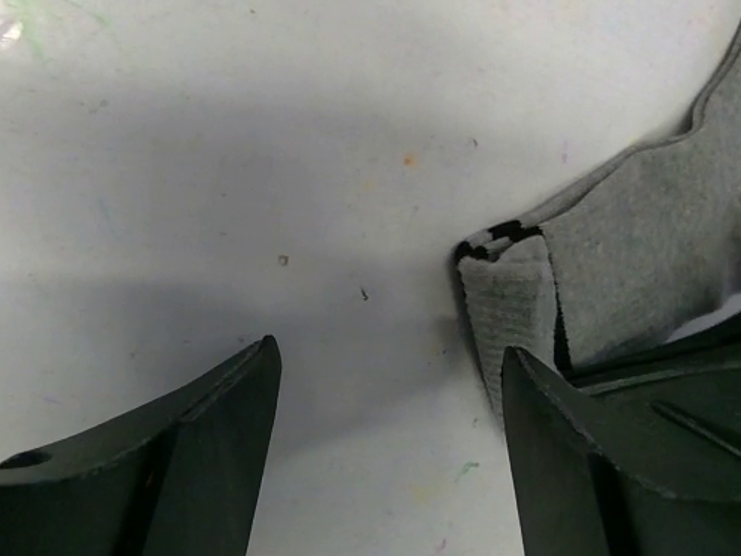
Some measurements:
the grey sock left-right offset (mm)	105 to the right
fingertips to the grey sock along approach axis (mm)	77
